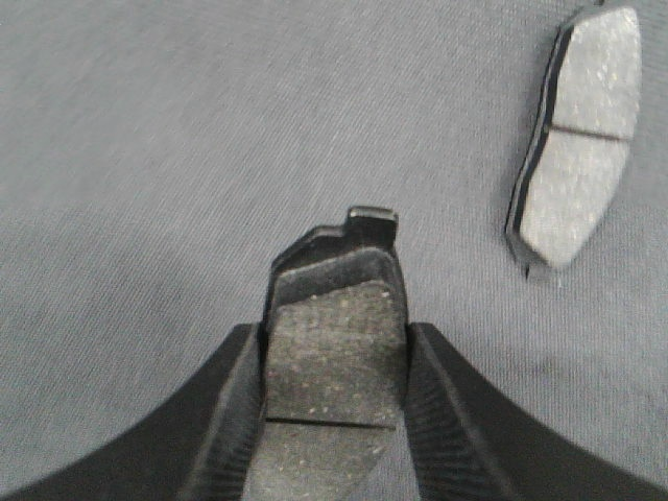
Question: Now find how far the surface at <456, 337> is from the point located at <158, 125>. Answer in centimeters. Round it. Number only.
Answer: 16

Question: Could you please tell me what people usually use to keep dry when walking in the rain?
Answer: An umbrella or a raincoat

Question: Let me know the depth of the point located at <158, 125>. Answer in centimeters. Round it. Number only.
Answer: 23

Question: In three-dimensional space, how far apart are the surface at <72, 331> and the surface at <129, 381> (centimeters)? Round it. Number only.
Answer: 3

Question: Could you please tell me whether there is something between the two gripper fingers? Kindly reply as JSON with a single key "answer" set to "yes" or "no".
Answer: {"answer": "yes"}

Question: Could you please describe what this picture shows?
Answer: Dark gripper fingers are around one brake-pad-like piece, while a similar piece lies on a grey textured surface at the upper right.

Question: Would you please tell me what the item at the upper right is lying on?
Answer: A grey, finely textured surface

